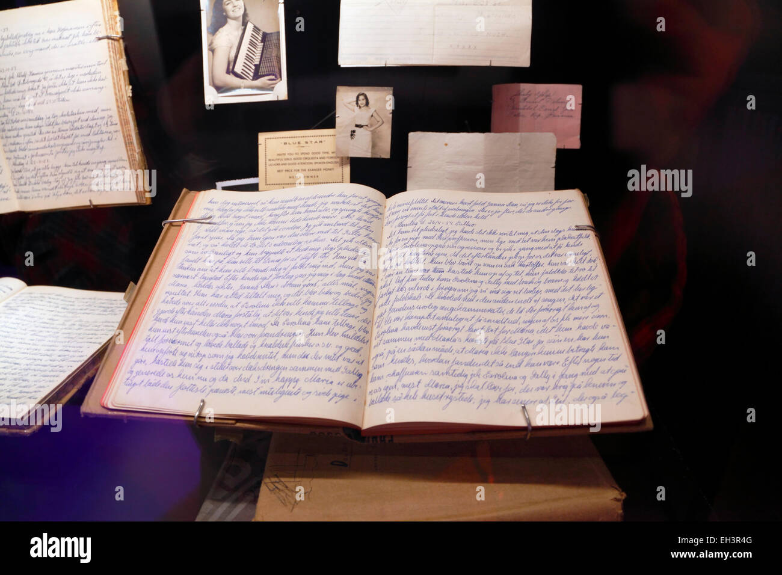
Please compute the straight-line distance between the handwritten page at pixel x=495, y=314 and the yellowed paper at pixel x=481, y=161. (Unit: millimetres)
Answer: 168 millimetres
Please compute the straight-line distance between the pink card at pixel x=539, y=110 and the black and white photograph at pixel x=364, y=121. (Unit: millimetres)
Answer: 155 millimetres
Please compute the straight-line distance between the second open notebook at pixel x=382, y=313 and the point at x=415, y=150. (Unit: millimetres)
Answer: 182 millimetres
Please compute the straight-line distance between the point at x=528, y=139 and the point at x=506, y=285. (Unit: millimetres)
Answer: 161 millimetres
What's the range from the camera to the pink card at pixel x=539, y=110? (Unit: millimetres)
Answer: 492 millimetres
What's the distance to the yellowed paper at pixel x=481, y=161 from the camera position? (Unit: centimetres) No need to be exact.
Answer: 50 centimetres
